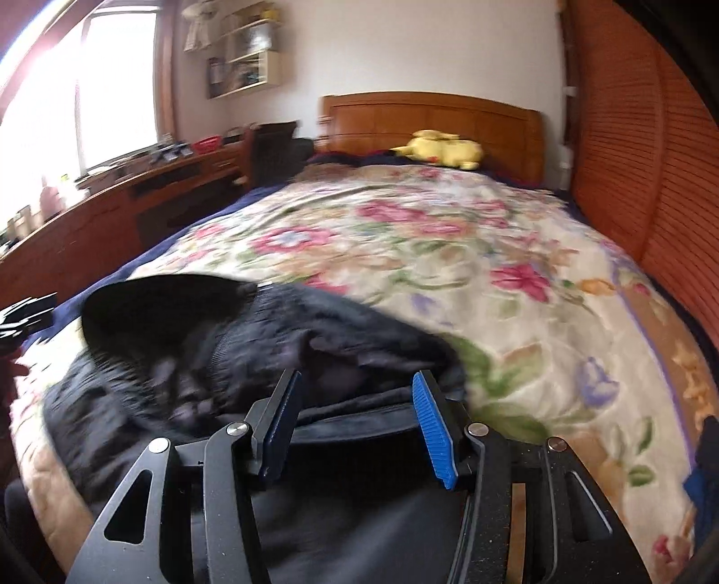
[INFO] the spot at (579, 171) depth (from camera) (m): 0.934
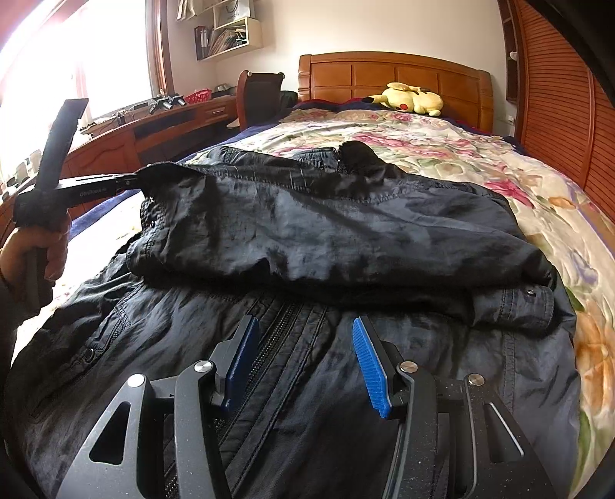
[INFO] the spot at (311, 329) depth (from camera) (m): 0.162
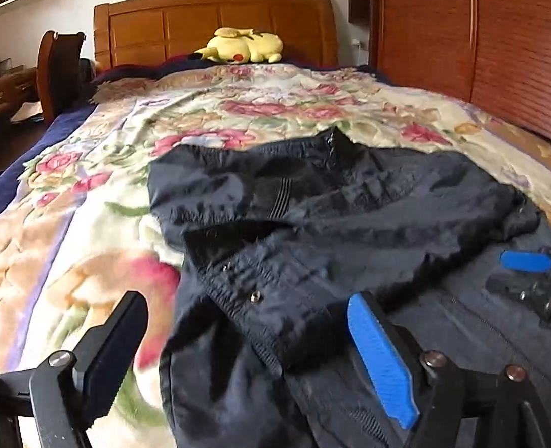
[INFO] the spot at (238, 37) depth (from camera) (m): 1.390
